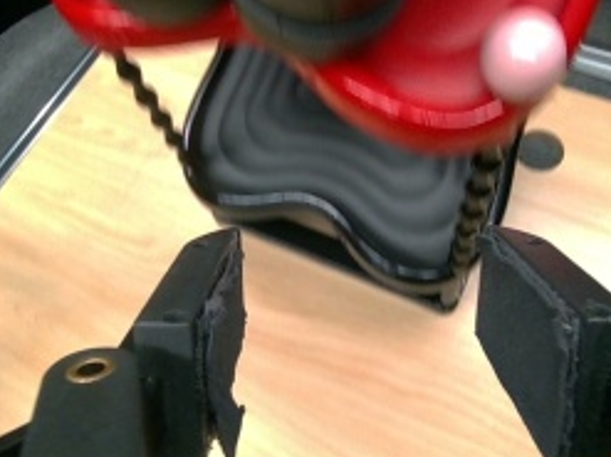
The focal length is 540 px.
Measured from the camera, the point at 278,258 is 555 millimetres away.
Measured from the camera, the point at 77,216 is 617 millimetres away.
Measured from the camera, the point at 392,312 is 513 millimetres away.
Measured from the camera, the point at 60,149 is 660 millimetres away.
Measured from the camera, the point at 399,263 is 420 millimetres away.
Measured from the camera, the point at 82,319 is 566 millimetres away.
